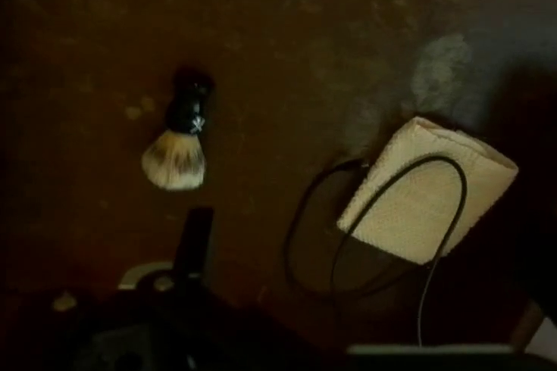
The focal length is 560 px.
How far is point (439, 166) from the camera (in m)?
0.518
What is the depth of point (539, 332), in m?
0.483
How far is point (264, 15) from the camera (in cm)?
47.5
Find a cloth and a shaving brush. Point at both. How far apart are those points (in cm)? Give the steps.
Cloth: pixel (403, 227), depth ≈ 54.9 cm
Shaving brush: pixel (174, 163), depth ≈ 48.7 cm
Gap across the image ≈ 22.5 cm
Depth gap = 54.9 − 48.7 = 6.2 cm
Distance = √(gap across the image² + depth gap²) = √(22.5² + 6.2²) = 23.3 cm
